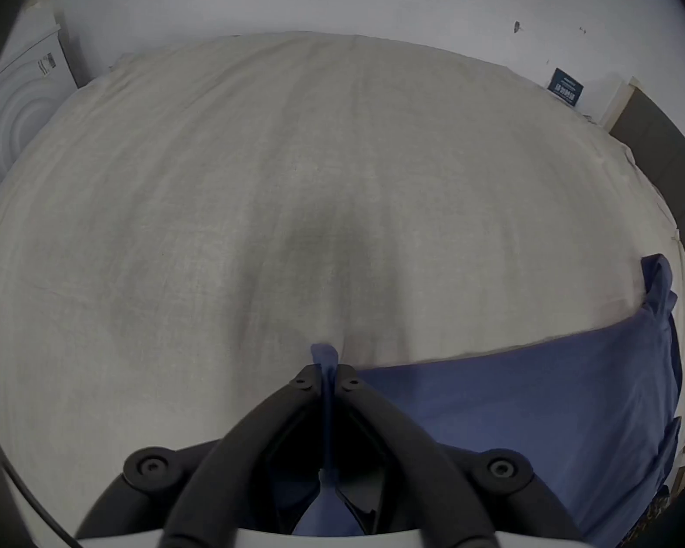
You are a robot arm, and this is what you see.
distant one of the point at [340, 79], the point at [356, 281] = point at [340, 79]
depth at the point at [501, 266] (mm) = 149
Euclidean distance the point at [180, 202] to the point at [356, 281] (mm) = 134
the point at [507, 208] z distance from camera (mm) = 174
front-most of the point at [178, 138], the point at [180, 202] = point at [180, 202]
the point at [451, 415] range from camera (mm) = 112
